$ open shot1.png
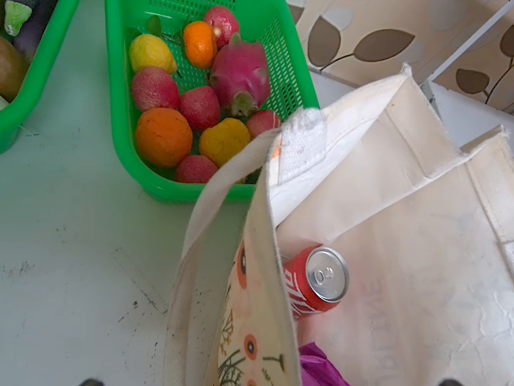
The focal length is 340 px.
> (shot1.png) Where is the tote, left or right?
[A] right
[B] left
[A]
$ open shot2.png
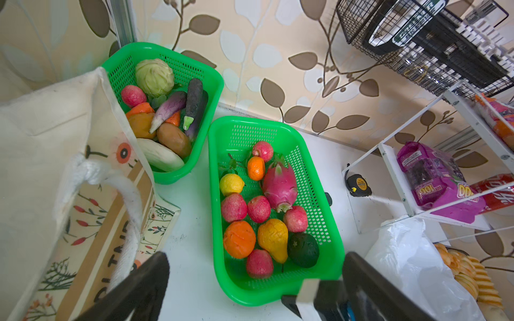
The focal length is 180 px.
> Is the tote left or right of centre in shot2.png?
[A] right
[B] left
[B]
